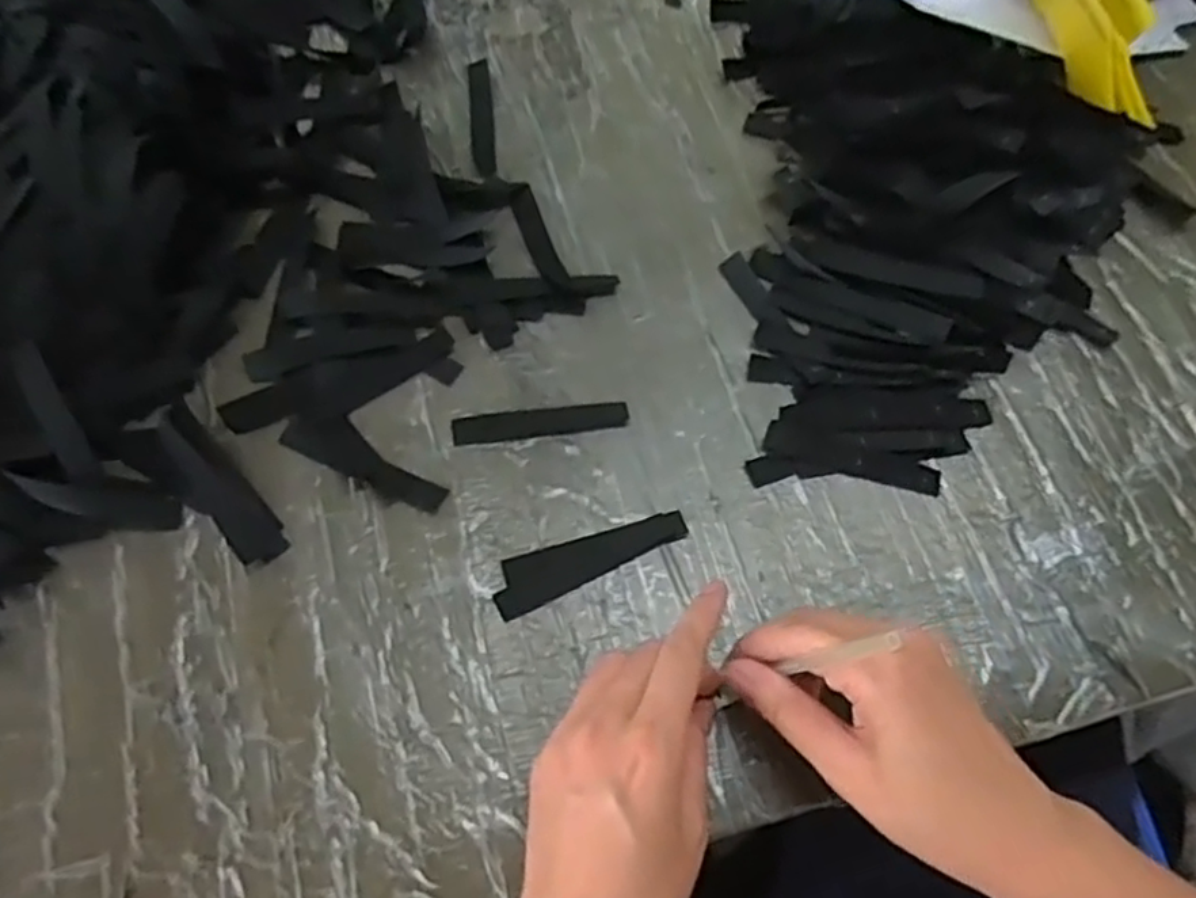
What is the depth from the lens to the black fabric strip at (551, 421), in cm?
44.1
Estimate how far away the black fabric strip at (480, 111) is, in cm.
52.4
